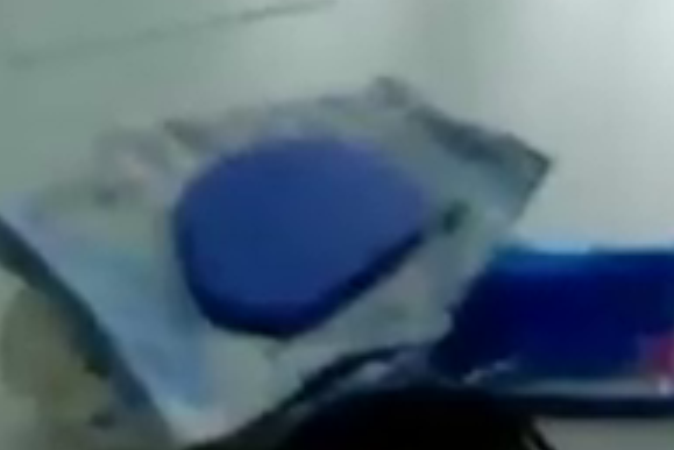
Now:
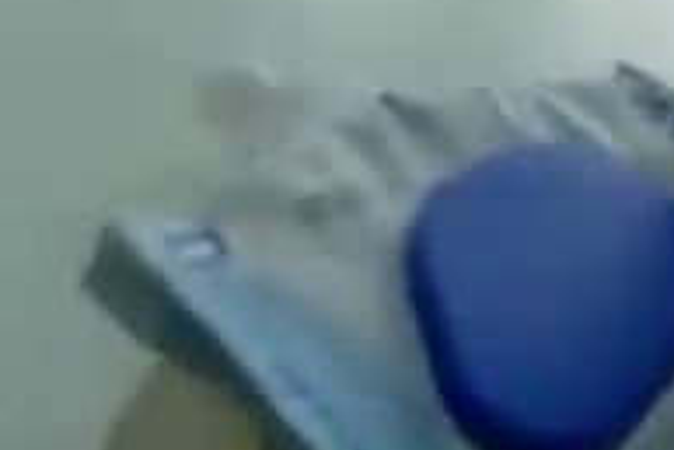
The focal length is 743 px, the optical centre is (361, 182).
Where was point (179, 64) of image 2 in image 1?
[95, 134]
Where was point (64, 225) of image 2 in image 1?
out of view
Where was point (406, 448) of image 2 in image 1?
[167, 300]
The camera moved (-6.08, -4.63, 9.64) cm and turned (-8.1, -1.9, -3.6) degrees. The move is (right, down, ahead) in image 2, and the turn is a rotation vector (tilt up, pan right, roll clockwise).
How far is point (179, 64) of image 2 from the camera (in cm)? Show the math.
Same point in image 1: (95, 134)
Lens distortion: too large to triangulate
Estimated depth ≈ 33.9 cm
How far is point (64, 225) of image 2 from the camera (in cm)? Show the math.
Same point in image 1: out of view, so can't triangulate
Estimated depth ≈ 25.4 cm
